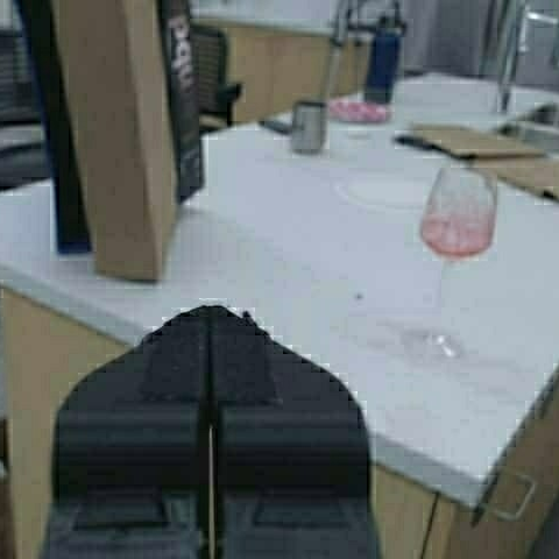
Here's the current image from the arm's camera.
**What's the span of the steel cup along its longest direction?**
~0.11 m

**How much distance lies between the blue bottle and the steel cup, point to point?**
~0.66 m

**Ignore everything else; how wide is the steel cup?**
~0.07 m

**Which is at a greater distance from the camera, the blue bottle or the steel cup?**
the blue bottle

